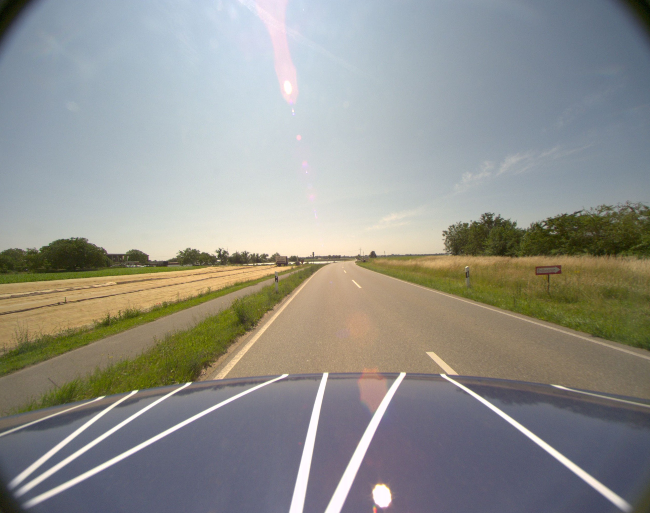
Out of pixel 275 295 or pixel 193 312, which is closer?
pixel 275 295

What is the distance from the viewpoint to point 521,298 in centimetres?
812

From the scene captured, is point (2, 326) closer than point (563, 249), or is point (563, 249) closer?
point (2, 326)

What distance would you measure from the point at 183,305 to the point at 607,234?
2716 centimetres

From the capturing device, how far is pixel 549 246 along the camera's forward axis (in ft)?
72.1

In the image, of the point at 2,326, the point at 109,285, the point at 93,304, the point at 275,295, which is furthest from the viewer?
the point at 109,285

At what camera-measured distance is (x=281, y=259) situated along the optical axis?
68.8 metres

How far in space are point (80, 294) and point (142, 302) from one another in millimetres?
11937

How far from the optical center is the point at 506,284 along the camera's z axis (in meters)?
11.2

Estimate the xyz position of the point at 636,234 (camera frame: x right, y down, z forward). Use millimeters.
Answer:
(20066, -1591, 14750)

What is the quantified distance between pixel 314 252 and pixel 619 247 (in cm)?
5791

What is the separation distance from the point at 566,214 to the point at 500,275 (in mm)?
15216

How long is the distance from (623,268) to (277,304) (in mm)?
17162

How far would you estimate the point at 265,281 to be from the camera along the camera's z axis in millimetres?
22378

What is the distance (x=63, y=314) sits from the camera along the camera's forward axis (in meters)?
11.7

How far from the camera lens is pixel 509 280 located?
12062mm

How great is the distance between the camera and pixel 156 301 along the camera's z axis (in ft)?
48.4

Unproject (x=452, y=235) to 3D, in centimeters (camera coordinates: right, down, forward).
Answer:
(2725, -509, 4936)

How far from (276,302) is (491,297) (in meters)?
8.00

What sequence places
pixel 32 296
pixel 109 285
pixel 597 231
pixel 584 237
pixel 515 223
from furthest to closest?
1. pixel 515 223
2. pixel 109 285
3. pixel 32 296
4. pixel 584 237
5. pixel 597 231

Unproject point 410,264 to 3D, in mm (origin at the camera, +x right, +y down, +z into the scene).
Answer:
(10242, 647, 27724)

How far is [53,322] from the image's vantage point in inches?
394

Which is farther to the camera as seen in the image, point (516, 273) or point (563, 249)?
point (563, 249)
